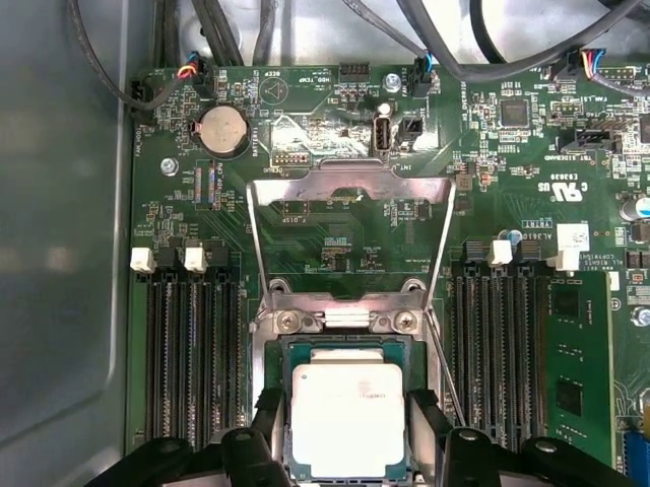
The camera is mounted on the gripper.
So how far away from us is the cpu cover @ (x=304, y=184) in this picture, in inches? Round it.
Roughly 7 inches.
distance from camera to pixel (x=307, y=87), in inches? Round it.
7 inches from the camera.
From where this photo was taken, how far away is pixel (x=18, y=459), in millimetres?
Pixel (x=18, y=459) sits about 112 millimetres away.
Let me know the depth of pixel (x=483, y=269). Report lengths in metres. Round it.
Depth: 0.16 metres.
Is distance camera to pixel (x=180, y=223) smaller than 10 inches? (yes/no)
Yes.
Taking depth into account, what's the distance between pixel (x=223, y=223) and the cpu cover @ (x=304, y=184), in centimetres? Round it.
Around 4 centimetres, point to point.
